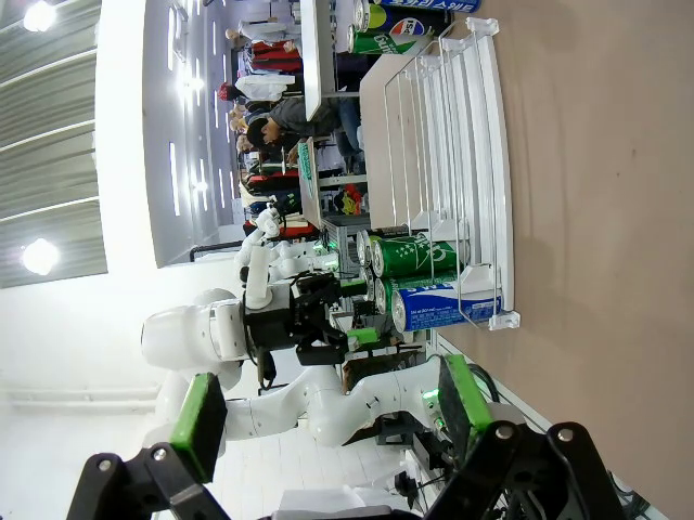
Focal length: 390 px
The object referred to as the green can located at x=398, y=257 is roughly 12 centimeters long.
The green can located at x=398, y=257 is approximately 5 centimeters in width.
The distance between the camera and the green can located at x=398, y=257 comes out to 51 centimeters.
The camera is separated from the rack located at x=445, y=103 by 55 centimeters.
